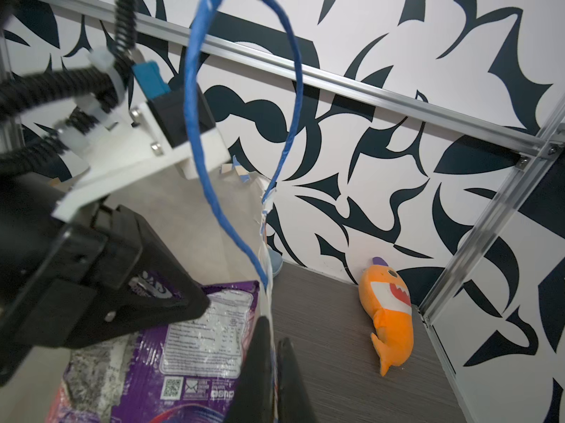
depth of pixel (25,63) Approximately 0.583 m.
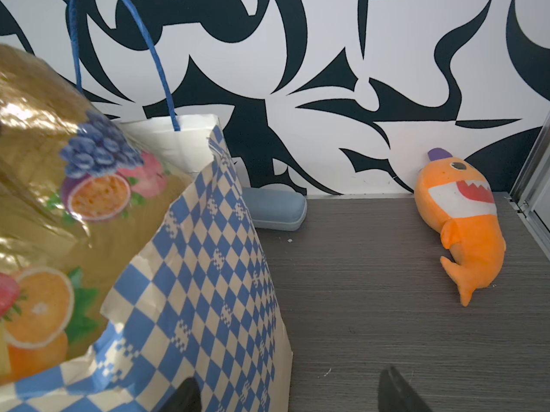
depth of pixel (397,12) Approximately 0.411 m.
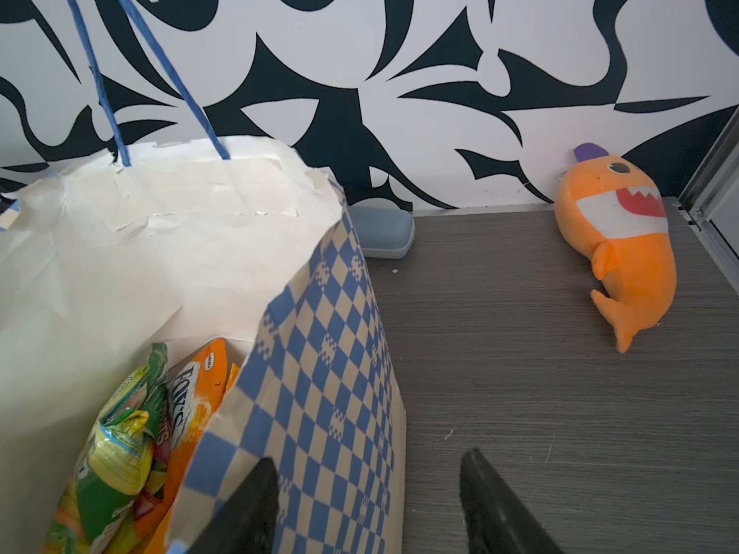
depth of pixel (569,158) Approximately 0.477 m.
